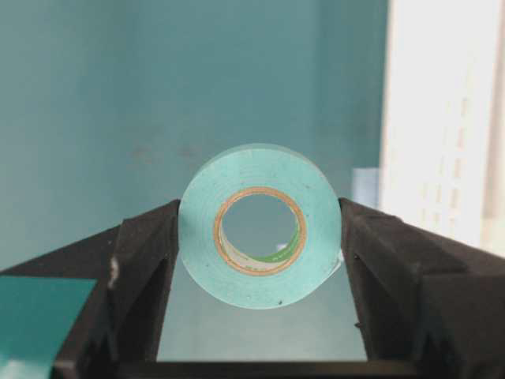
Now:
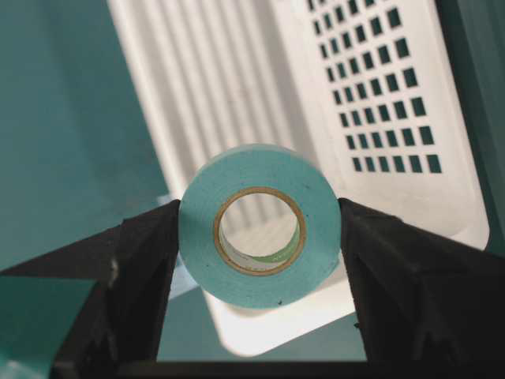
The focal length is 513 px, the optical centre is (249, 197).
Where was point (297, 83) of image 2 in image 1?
[499, 107]
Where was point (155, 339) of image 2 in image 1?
on the gripper
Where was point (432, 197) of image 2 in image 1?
out of view
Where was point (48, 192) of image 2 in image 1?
[264, 135]
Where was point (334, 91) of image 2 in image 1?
out of view
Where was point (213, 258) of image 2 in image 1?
moved
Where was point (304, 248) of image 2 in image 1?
moved
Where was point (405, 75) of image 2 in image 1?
out of view
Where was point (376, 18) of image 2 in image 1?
out of view
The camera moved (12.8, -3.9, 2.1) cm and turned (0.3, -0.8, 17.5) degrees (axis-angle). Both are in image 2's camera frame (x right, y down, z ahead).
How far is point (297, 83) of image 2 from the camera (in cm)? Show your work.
Match in image 1: (499, 107)
Lens distortion: small
With the camera's turn undone = (499, 107) rotated by (-0.3, 0.8, -17.5) degrees = (469, 37)
Disparity in x = 469 - 297 = 172 px
Pixels from centre = 469 - 249 = 220 px
Depth = (focal length · move right - pixels from centre · move ahead) / disparity = (513 · 12.8 - 220 · 2.1) / 172 = (6566.4 - 462) / 172 = 6104.4 / 172 = 35.5 cm
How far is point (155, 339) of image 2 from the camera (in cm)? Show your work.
Match in image 1: it moves with the camera, so can't triangulate
Depth ≈ 13.0 cm
